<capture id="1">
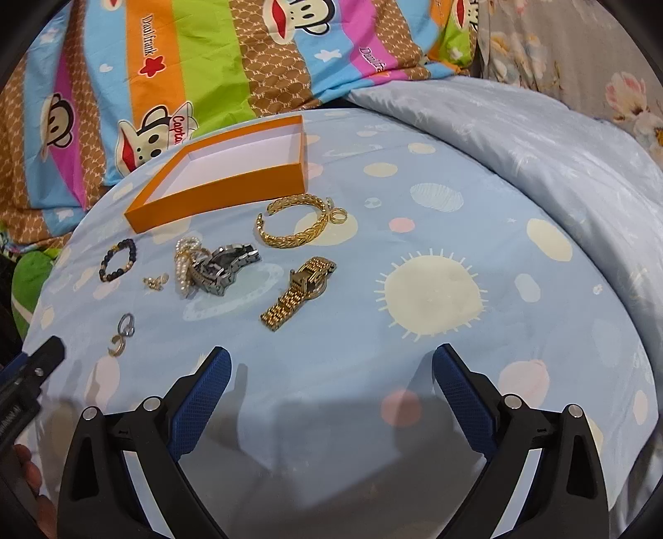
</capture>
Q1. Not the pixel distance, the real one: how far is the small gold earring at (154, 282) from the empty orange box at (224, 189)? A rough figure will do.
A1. 11 cm

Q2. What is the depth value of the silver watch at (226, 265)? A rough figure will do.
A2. 17 cm

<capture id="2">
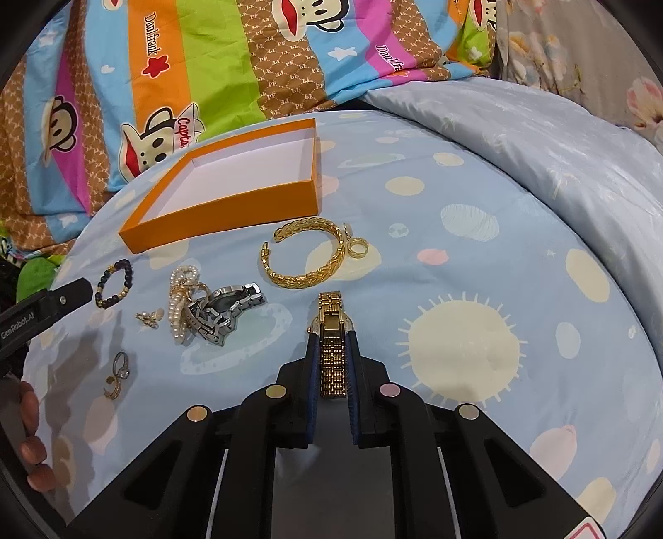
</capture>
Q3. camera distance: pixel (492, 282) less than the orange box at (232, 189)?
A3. yes

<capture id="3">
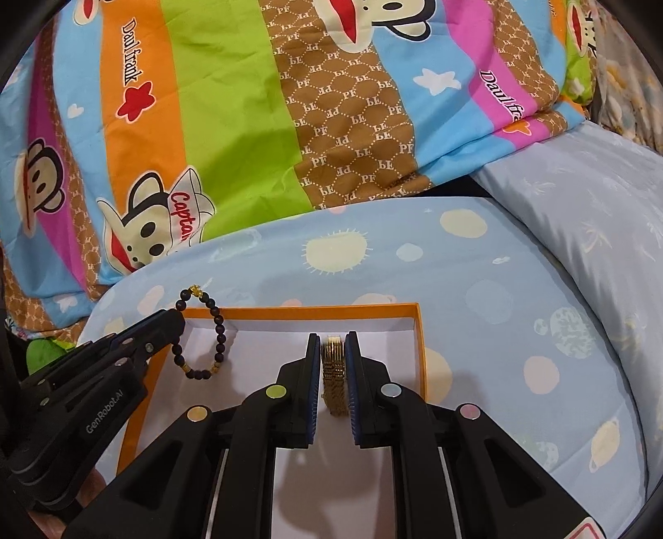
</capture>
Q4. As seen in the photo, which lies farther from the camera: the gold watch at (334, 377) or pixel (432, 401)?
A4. pixel (432, 401)

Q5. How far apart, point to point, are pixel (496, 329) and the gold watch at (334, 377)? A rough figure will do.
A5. 13 cm

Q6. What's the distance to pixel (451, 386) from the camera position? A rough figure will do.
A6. 14 cm

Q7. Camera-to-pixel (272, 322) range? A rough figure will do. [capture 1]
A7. 14 cm

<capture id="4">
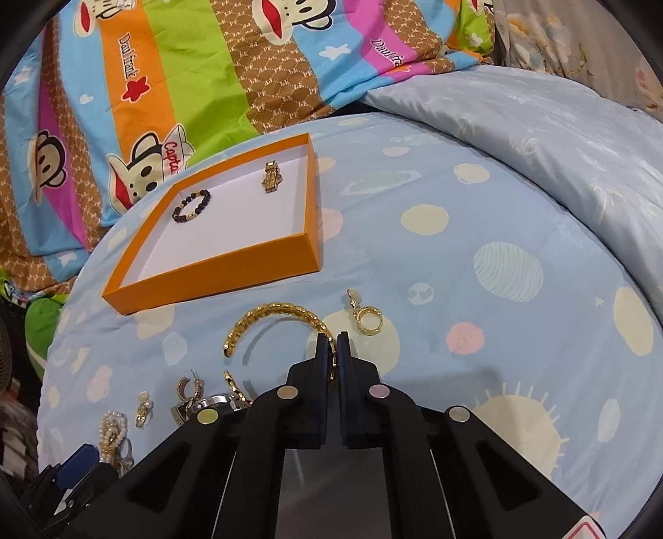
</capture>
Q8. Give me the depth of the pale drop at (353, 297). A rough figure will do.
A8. 14 cm

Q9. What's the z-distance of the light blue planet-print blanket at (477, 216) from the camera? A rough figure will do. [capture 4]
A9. 17 cm

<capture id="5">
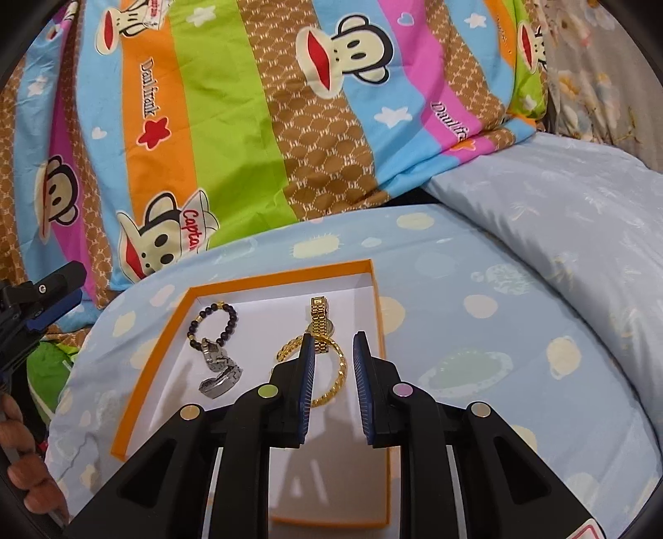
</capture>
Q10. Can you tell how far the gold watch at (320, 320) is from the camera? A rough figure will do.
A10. 22 cm

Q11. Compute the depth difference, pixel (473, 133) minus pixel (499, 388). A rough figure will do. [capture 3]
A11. 13 cm

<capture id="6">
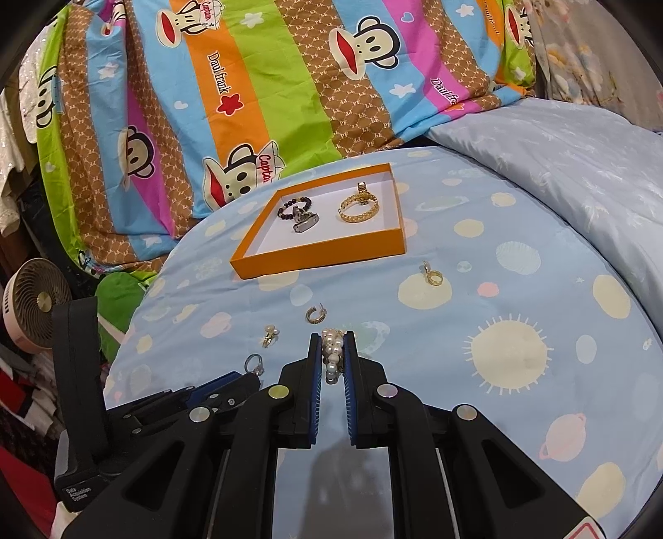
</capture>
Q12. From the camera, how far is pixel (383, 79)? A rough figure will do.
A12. 50 cm

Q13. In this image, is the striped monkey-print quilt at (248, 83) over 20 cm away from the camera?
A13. yes

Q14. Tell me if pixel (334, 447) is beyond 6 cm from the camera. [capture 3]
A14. yes

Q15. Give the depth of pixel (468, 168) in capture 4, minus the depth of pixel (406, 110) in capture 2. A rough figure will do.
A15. -13 cm

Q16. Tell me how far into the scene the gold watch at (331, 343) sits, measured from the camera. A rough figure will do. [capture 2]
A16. 12 cm

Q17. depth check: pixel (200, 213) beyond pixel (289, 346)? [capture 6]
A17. yes

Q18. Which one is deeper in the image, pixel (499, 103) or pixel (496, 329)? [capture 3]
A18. pixel (499, 103)

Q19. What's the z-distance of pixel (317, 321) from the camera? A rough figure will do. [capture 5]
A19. 22 cm

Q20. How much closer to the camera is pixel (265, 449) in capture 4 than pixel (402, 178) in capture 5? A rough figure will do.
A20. 31 cm

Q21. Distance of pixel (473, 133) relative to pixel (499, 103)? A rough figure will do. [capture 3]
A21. 10 cm

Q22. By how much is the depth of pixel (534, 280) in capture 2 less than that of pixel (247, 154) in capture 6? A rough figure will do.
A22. 41 cm

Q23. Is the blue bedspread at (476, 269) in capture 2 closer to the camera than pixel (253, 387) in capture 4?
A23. no

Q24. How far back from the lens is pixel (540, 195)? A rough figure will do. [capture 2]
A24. 18 cm

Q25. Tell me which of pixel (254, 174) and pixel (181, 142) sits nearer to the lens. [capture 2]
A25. pixel (254, 174)

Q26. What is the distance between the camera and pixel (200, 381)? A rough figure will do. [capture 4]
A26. 13 cm

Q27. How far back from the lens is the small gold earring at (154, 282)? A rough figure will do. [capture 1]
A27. 18 cm

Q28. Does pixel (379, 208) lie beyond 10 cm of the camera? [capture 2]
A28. yes

